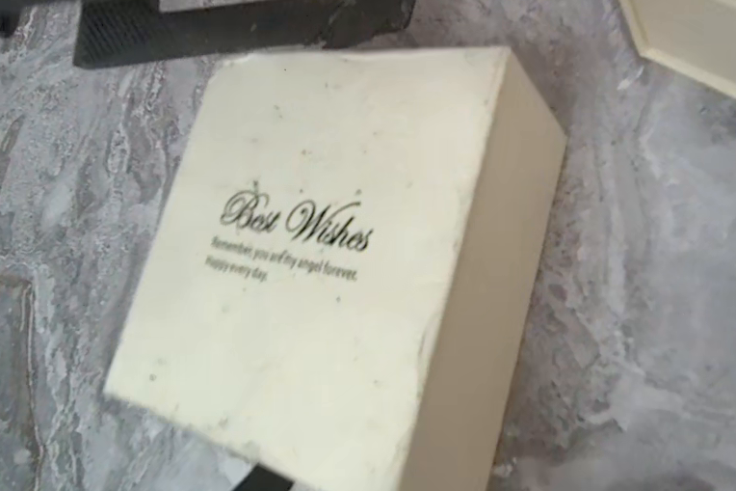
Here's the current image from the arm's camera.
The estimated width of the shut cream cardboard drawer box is 8.4 cm.
